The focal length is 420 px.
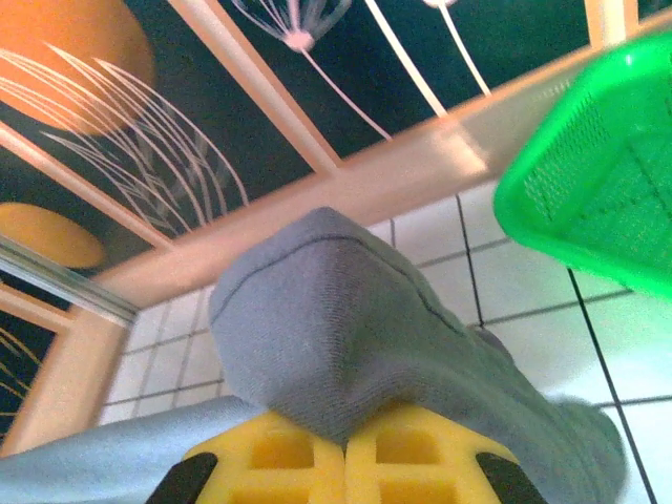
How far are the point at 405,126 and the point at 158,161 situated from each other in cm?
34.5

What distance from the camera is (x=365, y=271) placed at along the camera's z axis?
8.8 cm

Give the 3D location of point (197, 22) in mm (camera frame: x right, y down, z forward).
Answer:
(-144, -244, 429)

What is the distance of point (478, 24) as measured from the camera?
41.9 cm

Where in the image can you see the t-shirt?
[336,326]

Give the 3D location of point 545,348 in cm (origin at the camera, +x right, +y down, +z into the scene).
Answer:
(20.7, 9.0, 40.5)

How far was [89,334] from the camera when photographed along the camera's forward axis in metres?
0.842

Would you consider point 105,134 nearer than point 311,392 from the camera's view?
No

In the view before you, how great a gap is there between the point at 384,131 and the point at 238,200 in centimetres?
24.9

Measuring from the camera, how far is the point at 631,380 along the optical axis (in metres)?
0.354

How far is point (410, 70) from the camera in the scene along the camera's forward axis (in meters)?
0.461

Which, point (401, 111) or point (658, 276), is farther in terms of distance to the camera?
point (401, 111)

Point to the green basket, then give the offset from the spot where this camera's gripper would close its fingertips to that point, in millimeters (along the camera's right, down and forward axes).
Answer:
(609,179), offset (301, -120, 362)

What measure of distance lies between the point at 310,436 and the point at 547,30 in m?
0.491

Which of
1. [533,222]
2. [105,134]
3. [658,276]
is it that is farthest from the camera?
[105,134]

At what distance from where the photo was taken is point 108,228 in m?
0.705

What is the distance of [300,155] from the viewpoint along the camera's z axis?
0.564 meters

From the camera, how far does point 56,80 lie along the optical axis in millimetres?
488

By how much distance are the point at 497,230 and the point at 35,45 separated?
570 mm
